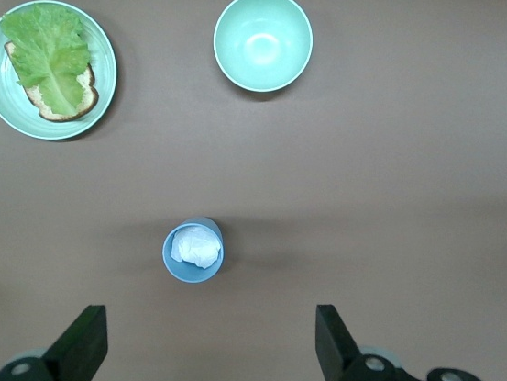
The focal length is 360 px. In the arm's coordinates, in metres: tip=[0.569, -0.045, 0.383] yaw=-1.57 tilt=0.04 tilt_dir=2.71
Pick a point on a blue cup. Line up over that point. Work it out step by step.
Blue cup: pixel (186, 271)
Going straight down, the gripper lands at: (232, 188)
Gap right in the image ≈ -0.063 m
Gap up in the image ≈ -0.103 m
Image right, in the arm's axes = (cos(yaw), sin(yaw)) = (cos(-1.57), sin(-1.57)) = (0.001, -1.000)
Image up, in the arm's axes = (-sin(yaw), cos(yaw)) = (1.000, 0.001)
Move = gap right * image right + gap up * image up = -0.063 * (0.001, -1.000) + (-0.103) * (1.000, 0.001) = (-0.103, 0.063) m
Goal = tip + move = (0.569, -0.045) + (-0.103, 0.063) = (0.466, 0.018) m
Length of the move = sqrt((-0.103)^2 + 0.063^2) = 0.121 m
Lined up before the move (within 0.02 m)? 0.121 >= 0.02, so no
